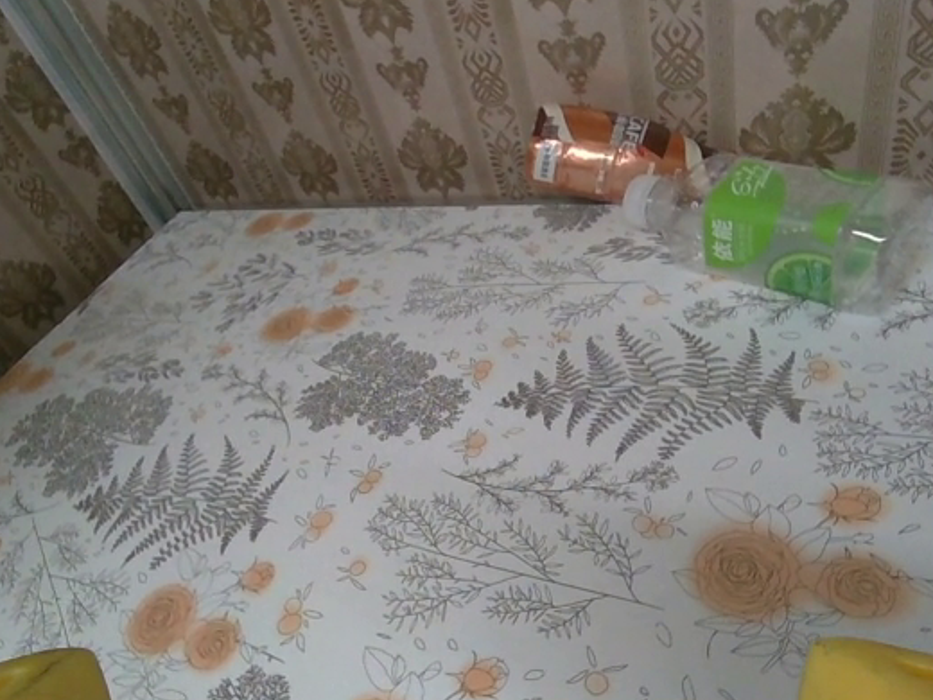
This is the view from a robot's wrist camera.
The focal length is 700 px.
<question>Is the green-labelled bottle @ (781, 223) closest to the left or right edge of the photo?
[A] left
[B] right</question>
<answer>[B]</answer>
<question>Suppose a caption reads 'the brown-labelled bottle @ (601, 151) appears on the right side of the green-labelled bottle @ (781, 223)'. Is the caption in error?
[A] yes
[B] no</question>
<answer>[A]</answer>
